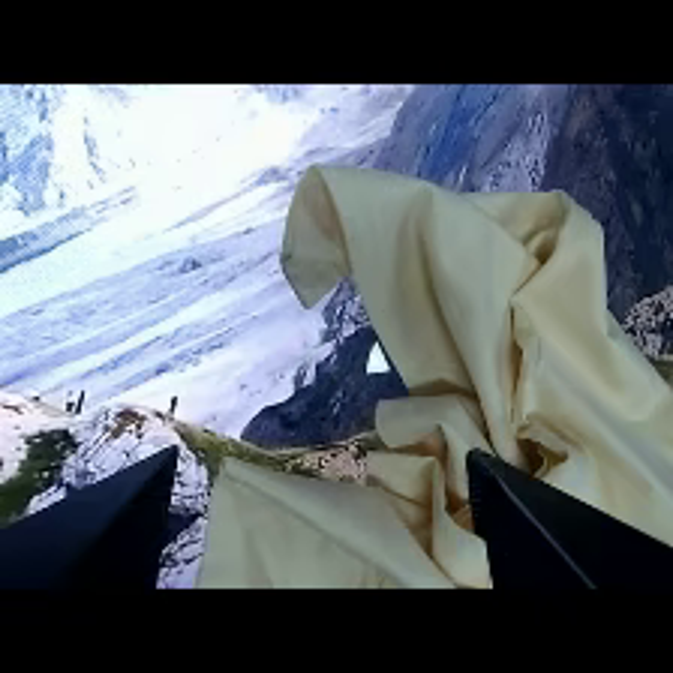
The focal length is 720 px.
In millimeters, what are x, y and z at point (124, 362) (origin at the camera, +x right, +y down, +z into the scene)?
(-84, 6, 323)

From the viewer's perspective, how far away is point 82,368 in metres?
0.32

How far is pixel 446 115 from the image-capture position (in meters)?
0.38

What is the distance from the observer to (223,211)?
329 millimetres

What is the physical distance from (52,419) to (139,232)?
0.09 m

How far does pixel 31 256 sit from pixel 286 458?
6.26 inches

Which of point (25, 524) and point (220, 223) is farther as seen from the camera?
point (220, 223)

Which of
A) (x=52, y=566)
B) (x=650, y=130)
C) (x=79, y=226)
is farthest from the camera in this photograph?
(x=650, y=130)

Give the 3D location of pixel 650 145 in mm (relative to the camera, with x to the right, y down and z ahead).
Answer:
(206, -125, 442)

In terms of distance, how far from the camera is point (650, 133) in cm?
44.0

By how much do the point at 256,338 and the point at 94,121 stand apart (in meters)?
0.12

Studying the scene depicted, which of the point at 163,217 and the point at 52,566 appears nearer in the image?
the point at 52,566

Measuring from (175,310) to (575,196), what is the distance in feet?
0.81

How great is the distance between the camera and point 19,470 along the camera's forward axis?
0.31 m

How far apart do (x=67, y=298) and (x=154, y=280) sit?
1.49 inches

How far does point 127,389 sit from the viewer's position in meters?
0.33

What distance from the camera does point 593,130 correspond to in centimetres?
42.0

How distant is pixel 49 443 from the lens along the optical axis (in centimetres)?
31.4

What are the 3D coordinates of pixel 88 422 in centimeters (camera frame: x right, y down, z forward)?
(-10.0, 3.3, 32.1)

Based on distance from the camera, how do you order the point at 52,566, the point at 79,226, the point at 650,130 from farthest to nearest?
the point at 650,130
the point at 79,226
the point at 52,566

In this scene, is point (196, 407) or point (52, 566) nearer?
point (52, 566)

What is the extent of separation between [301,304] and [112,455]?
114 millimetres

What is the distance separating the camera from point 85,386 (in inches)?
12.48
